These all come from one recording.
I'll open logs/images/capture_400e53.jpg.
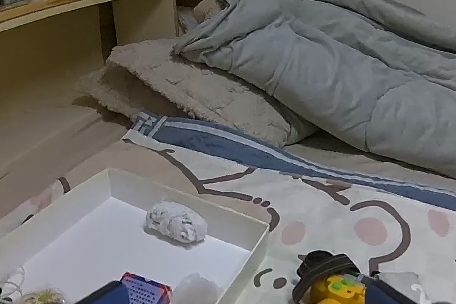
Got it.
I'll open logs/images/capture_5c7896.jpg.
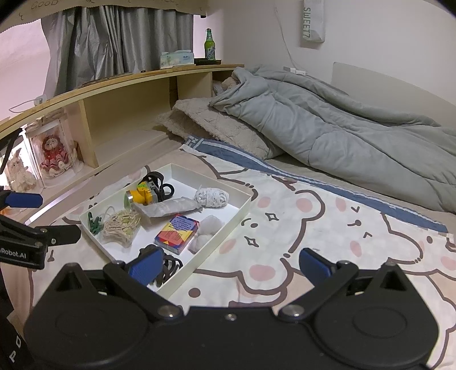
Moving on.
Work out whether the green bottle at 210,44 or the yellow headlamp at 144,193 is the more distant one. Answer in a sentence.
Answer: Given the green bottle at 210,44 and the yellow headlamp at 144,193, the farther one from the lens is the green bottle.
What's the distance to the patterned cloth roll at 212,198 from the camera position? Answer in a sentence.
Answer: From where the picture was taken, the patterned cloth roll at 212,198 is about 50.9 centimeters away.
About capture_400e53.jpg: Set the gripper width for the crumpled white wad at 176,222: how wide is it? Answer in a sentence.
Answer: The physical width of the crumpled white wad at 176,222 comes out to 4.7 centimeters.
